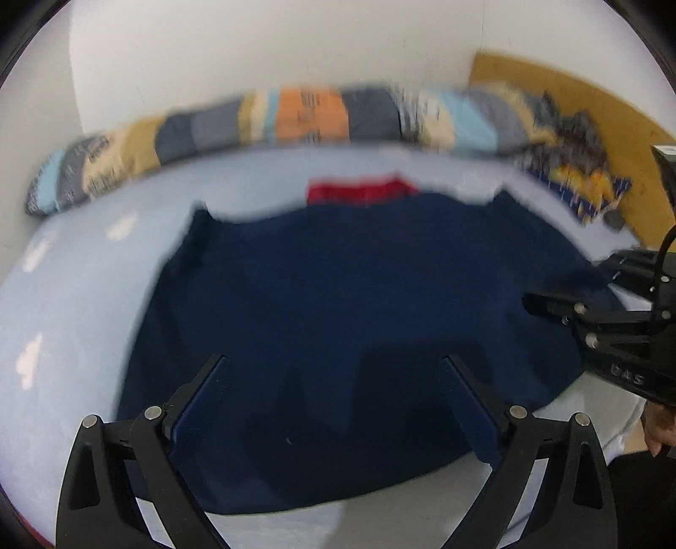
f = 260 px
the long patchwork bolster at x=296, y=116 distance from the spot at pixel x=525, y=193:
55.3 cm
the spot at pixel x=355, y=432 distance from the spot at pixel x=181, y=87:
123.4 cm
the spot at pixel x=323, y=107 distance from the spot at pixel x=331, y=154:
12.9 cm
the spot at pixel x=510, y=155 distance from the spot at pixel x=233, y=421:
82.5 cm
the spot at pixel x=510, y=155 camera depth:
54.7 cm
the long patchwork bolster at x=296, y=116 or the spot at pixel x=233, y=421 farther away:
the long patchwork bolster at x=296, y=116
